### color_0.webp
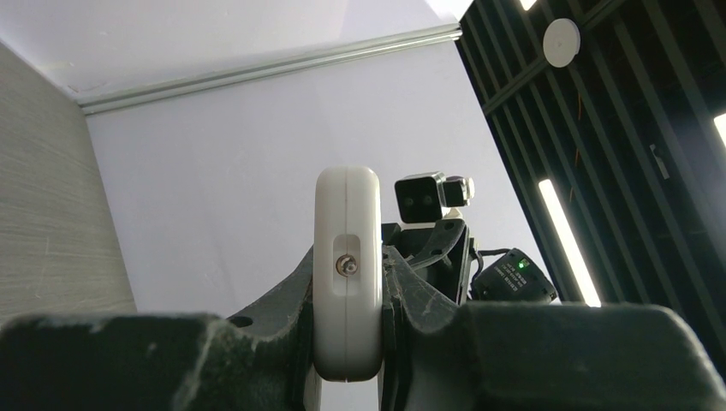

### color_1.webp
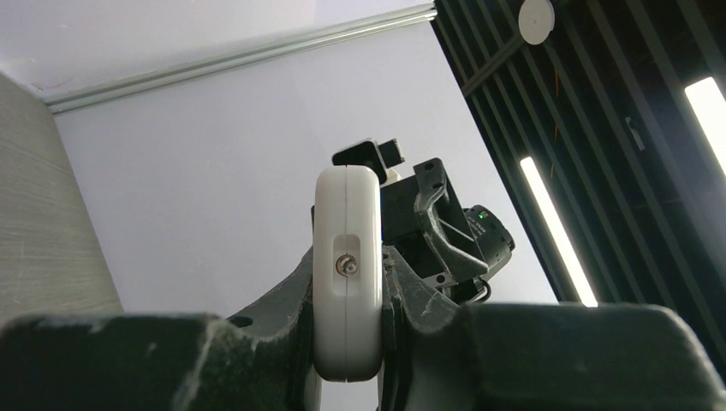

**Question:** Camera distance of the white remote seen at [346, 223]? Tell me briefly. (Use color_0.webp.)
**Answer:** 9.2 cm from the camera.

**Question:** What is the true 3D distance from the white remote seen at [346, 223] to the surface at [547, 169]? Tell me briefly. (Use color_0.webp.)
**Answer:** About 266.1 cm apart.

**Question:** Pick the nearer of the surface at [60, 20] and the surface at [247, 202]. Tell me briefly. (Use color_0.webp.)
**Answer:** The surface at [60, 20] is closer.

